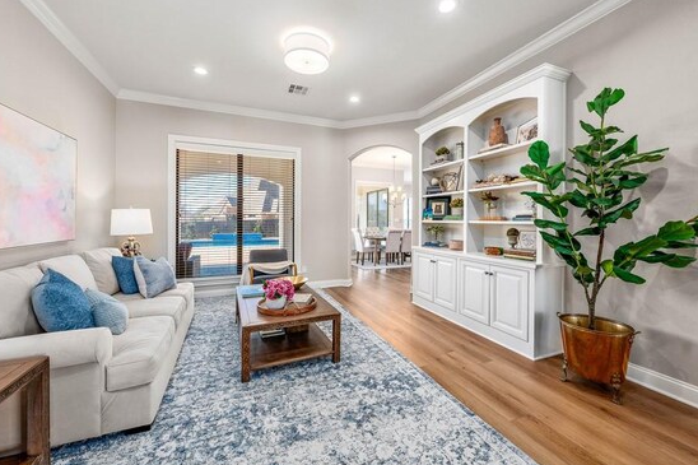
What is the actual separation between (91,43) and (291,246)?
11.3ft

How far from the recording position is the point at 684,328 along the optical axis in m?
2.06

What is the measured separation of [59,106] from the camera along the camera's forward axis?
279 cm

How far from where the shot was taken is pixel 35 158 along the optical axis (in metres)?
2.42

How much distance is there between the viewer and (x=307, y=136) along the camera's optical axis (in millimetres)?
5212

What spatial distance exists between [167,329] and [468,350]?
254cm

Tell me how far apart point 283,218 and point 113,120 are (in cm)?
264

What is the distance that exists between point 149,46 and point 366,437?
3943mm

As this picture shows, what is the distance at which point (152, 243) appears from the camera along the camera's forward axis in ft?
14.3

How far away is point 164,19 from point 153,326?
258 cm

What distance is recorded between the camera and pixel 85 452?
164 centimetres

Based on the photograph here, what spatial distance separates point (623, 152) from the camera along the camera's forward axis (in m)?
2.05

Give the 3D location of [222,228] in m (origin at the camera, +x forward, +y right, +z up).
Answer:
(4.85, -2.01, 0.07)

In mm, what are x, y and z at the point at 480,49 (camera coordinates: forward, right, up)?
(3027, 1337, 1866)

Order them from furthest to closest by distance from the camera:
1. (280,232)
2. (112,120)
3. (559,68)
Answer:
(280,232) > (112,120) > (559,68)

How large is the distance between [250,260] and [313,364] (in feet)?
7.67

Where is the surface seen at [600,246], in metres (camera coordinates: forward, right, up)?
(2.17, 1.81, -0.10)

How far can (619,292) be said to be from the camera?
2.39 metres

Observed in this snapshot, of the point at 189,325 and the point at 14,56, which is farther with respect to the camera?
the point at 189,325

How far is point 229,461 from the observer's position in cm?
159

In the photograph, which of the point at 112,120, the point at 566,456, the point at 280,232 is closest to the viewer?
the point at 566,456

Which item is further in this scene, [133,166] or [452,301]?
[133,166]

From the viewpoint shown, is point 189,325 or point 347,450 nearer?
point 347,450
